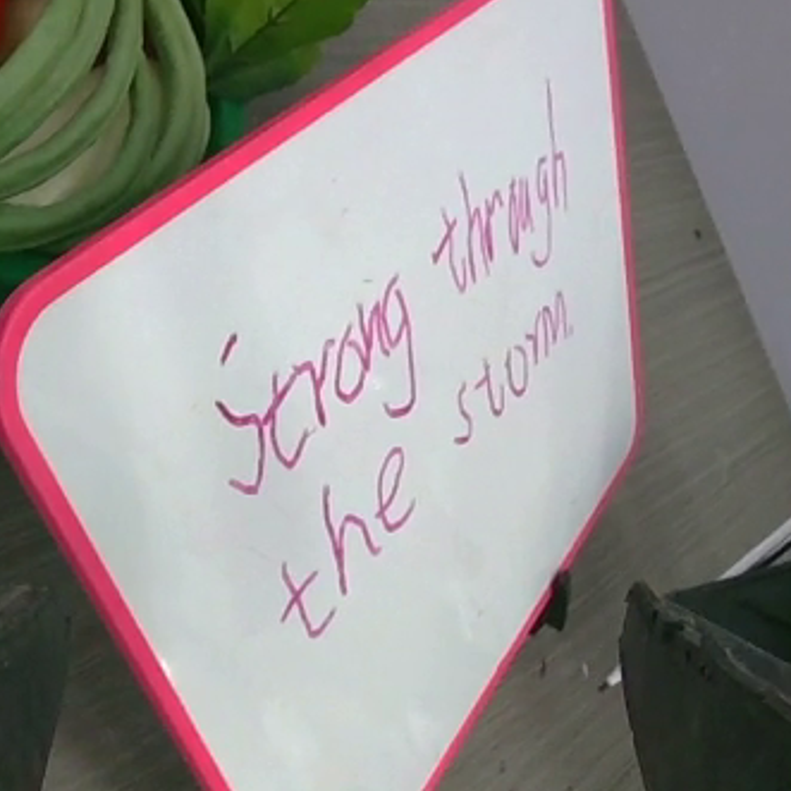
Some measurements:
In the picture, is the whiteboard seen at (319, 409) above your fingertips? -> yes
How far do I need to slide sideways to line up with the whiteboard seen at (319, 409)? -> left 0.4 in
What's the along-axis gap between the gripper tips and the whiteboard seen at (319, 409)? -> ~5.1 in
